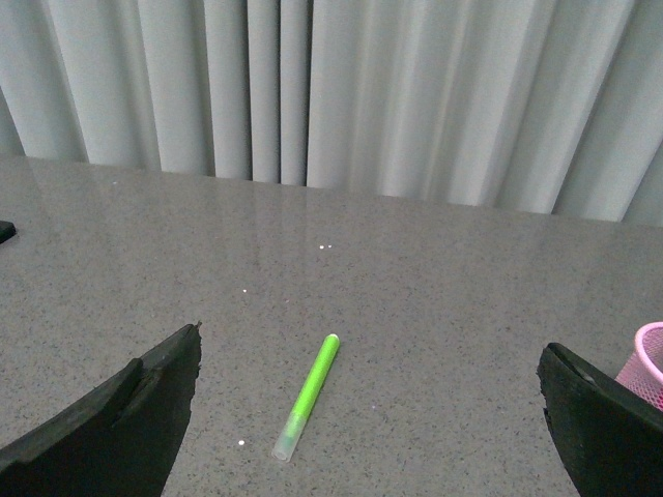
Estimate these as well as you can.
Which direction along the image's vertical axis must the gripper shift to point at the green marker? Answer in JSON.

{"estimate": "down"}

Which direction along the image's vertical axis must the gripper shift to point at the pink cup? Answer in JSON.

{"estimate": "down"}

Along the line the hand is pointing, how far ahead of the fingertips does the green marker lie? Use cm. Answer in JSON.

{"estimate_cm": 16.9}

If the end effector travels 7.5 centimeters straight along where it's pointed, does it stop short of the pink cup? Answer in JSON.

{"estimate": true}

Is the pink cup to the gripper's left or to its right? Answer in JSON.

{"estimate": "right"}

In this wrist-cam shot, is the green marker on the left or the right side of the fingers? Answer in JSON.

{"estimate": "left"}

